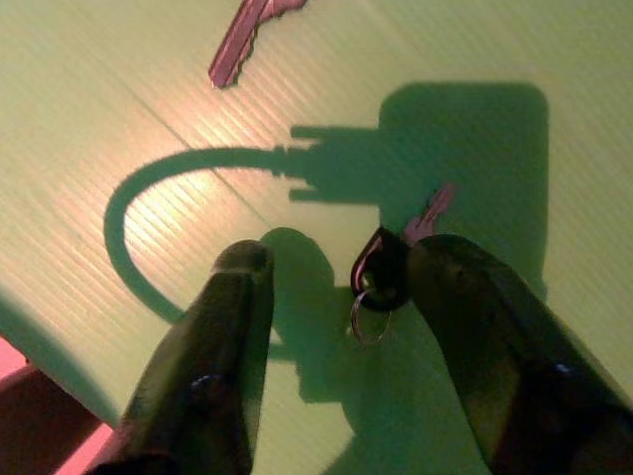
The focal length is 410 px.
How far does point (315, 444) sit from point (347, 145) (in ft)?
0.317

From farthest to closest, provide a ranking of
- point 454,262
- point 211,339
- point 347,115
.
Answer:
point 347,115 > point 454,262 > point 211,339

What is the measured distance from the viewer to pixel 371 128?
11.8 cm

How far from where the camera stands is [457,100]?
0.117 metres

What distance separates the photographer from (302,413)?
0.132m

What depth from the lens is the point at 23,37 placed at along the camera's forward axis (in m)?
0.112

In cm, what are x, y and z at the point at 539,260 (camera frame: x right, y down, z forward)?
(7.0, 0.7, 12.7)

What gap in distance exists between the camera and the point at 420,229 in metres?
0.121

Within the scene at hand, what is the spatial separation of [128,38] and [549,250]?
138mm

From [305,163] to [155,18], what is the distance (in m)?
0.057

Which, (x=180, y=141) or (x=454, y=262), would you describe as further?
(x=180, y=141)

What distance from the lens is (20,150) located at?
0.118 m

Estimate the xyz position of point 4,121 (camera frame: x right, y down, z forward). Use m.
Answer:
(-0.088, -0.033, 0.116)

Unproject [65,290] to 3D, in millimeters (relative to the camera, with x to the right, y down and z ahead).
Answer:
(-77, 16, 126)

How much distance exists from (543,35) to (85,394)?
0.177m

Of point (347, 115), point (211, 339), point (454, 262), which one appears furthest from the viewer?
point (347, 115)

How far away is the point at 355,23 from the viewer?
0.368 ft

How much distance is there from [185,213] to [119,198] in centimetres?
2.0

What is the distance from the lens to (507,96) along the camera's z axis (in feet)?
0.385

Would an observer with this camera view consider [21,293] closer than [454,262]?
No

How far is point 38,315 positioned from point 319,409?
0.093 metres

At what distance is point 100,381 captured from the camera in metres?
0.131
